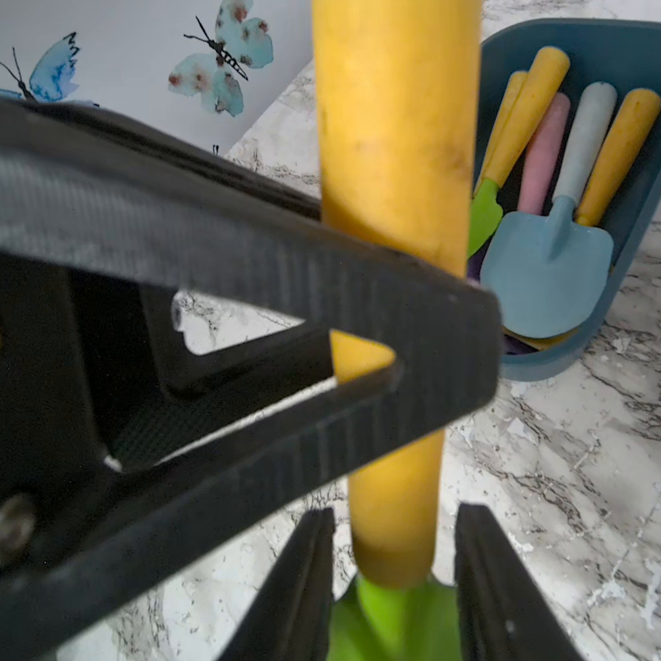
To bring the fingertips to the dark teal storage box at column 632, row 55, the gripper must move 17.0cm to the right, 8.3cm up and 27.9cm forward.
To bring the fingertips to the wooden handle at column 641, row 104, the gripper must move 17.6cm to the right, 5.5cm up and 26.4cm forward.
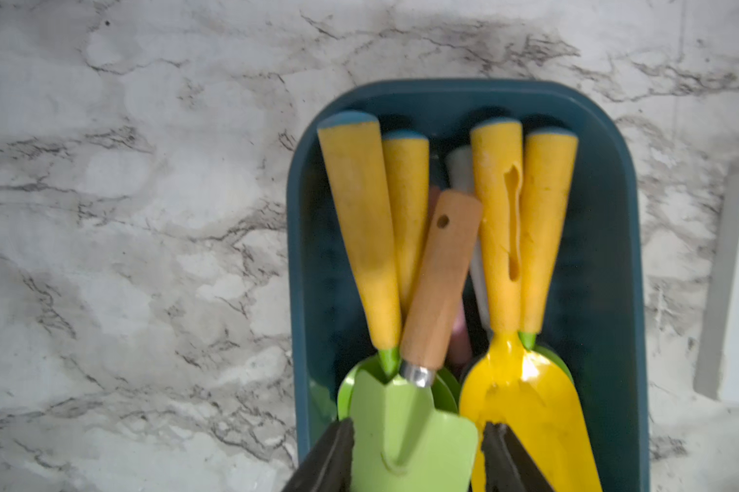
To bring the fingertips to the pale wooden handle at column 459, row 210, the gripper must move 2.1cm to the right, 3.4cm up and 8.8cm forward.
